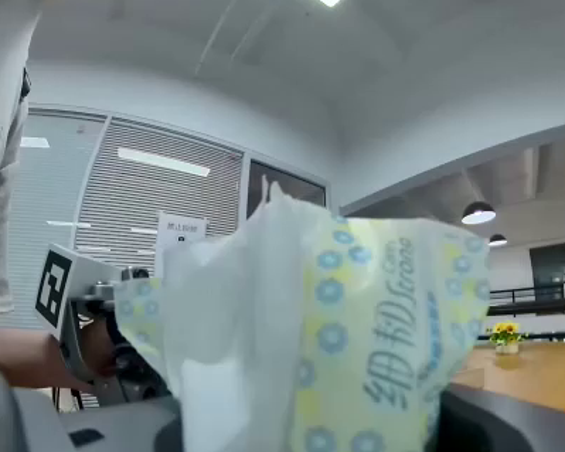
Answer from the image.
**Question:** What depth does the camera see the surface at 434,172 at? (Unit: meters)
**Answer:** 1.525 m

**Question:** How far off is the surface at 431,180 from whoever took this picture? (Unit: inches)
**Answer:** 64.4 in

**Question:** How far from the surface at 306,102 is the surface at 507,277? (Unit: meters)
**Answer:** 6.566 m

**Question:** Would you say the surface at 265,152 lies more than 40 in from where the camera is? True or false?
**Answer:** true

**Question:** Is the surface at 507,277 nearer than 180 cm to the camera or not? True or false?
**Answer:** false

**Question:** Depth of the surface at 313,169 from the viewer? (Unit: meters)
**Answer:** 2.300 m

